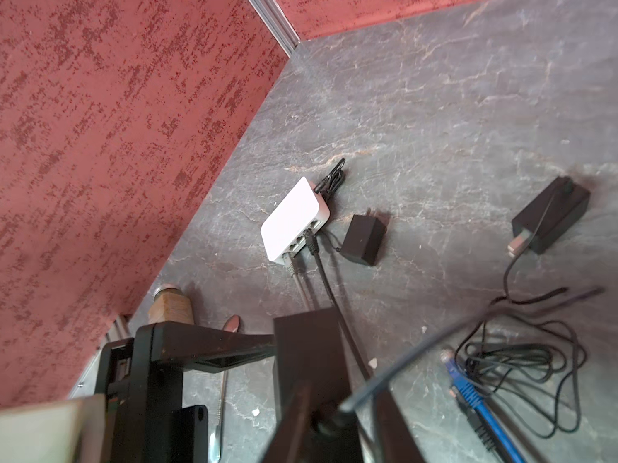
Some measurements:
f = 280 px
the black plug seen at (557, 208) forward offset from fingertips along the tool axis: 13.7 centimeters
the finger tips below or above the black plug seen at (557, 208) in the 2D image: Below
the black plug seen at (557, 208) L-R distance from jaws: Right 17.0 centimeters
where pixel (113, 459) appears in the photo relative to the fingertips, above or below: Below
